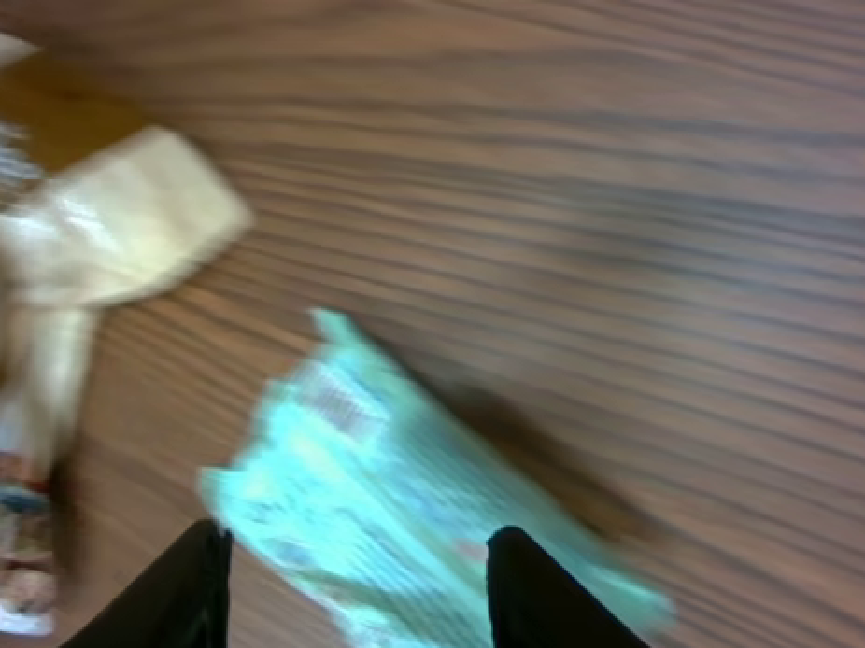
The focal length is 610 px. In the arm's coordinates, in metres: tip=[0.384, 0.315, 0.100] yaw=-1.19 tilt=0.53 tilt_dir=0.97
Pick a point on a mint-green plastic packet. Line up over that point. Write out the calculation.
Mint-green plastic packet: pixel (367, 495)
Where the gripper would land: (472, 449)
Gap right in the picture: about -0.032 m
Gap up in the picture: about -0.015 m
Picture right, in the arm's axes = (cos(yaw), sin(yaw)) = (cos(-1.19), sin(-1.19)) = (0.372, -0.928)
Picture up, in the arm's axes = (-sin(yaw), cos(yaw)) = (0.928, 0.372)
Move = gap right * picture right + gap up * picture up = -0.032 * (0.372, -0.928) + (-0.015) * (0.928, 0.372) = (-0.026, 0.024) m
Target = tip + move = (0.384, 0.315) + (-0.026, 0.024) = (0.358, 0.339) m
Length of the move = sqrt((-0.026)^2 + 0.024^2) = 0.035 m
Lined up before moving (within 0.02 m)? 0.035 >= 0.02, so no
